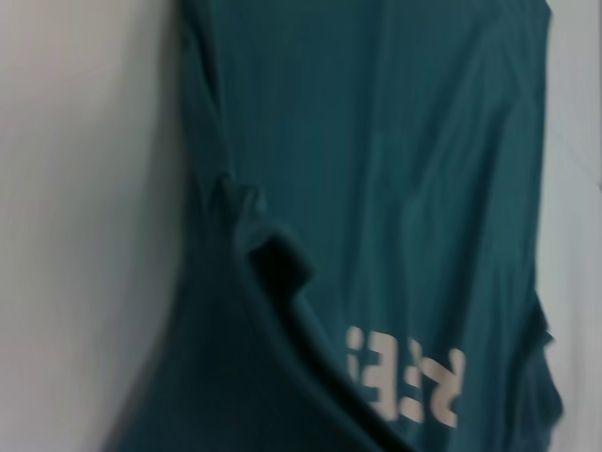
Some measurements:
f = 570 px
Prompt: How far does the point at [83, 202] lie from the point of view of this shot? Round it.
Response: It's roughly 21 cm from the lens.

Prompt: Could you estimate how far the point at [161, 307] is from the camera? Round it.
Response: Somewhere near 24 cm.

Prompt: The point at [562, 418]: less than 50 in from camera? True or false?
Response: true

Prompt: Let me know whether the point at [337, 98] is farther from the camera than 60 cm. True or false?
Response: false

